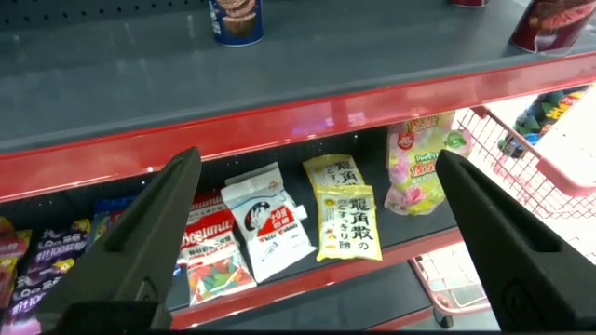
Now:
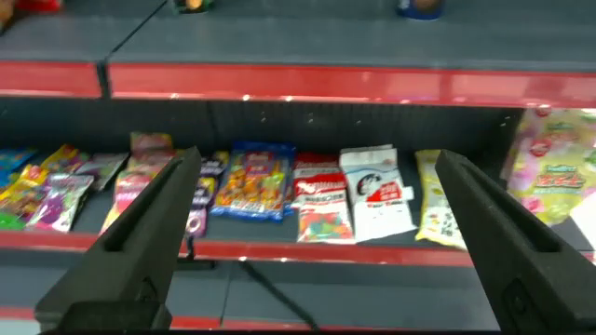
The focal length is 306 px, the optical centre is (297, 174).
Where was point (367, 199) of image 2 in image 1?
[258, 233]
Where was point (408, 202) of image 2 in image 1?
[302, 223]
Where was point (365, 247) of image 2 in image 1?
[268, 285]
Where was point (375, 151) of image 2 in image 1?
[258, 175]
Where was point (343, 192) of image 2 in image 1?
[230, 232]
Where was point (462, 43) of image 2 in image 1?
[280, 69]
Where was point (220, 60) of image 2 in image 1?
out of view
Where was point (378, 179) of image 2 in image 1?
[266, 206]
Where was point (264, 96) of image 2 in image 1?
[35, 191]
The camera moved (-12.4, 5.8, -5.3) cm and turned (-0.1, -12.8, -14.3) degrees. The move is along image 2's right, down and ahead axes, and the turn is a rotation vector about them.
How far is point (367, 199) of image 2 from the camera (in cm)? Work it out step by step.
In image 1: (258, 233)
Lens distortion: small
Without the rotation = (258, 233) rotated by (0.1, 12.8, 14.3) degrees = (313, 229)
Parallax in x = 313 - 367 = -54 px
Pixels from centre = 313 - 297 = 16 px
Depth = (focal length × move right - pixels from centre × move ahead) / parallax = (306 × (-12.4) - 16 × (-5.3)) / (-54) = (-3794.4 - (-84.8)) / (-54) = -3709.6 / (-54) = 68.7 cm
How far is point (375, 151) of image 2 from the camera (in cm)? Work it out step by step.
In image 1: (258, 175)
Lens distortion: small
Without the rotation = (258, 175) rotated by (0.1, 12.8, 14.3) degrees = (327, 173)
Parallax in x = 327 - 375 = -48 px
Pixels from centre = 327 - 297 = 30 px
Depth = (focal length × move right - pixels from centre × move ahead) / parallax = (306 × (-12.4) - 30 × (-5.3)) / (-48) = (-3794.4 - (-159)) / (-48) = -3635.4 / (-48) = 75.7 cm
